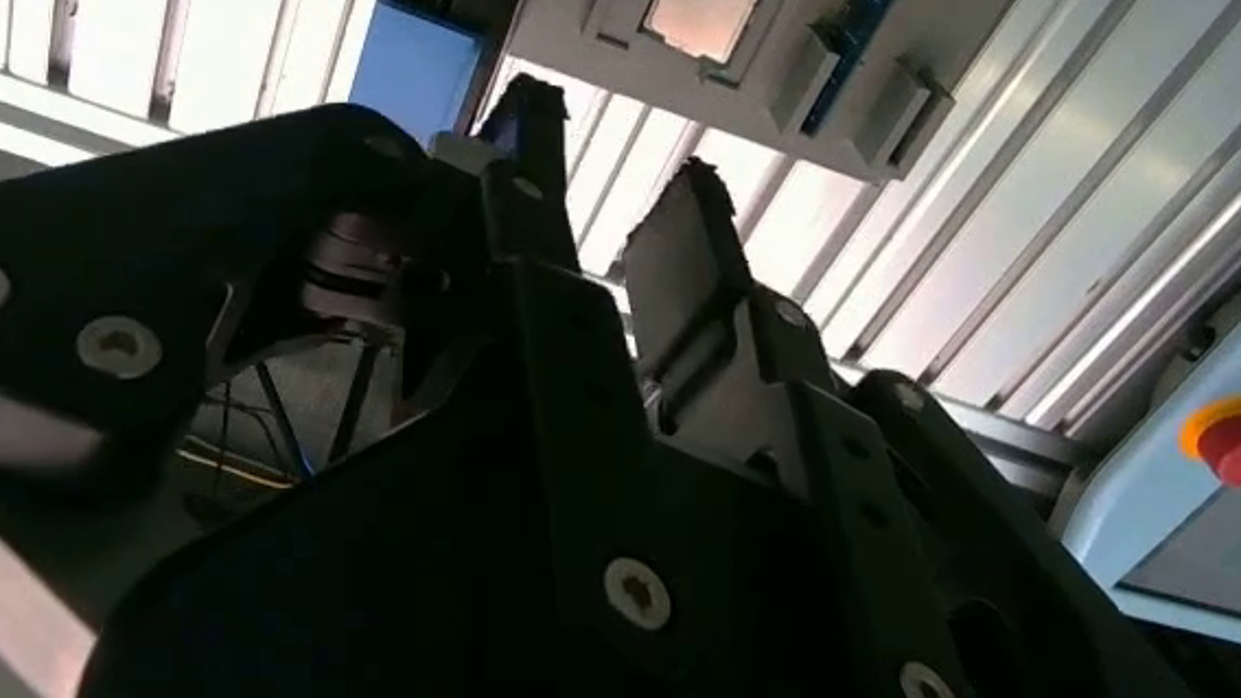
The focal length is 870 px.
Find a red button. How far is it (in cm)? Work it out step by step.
Location: (1228, 443)
Endpoints: (1226, 419), (1226, 484)
Size in pixels = 484 - 419 = 65 px
True size ≈ 2.7 cm
Depth = focal length × true size / size in pixels = 870 × 2.7 / 65 = 36.1 cm
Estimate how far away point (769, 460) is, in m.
0.098
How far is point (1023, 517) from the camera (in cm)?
10.2
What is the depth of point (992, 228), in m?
0.364
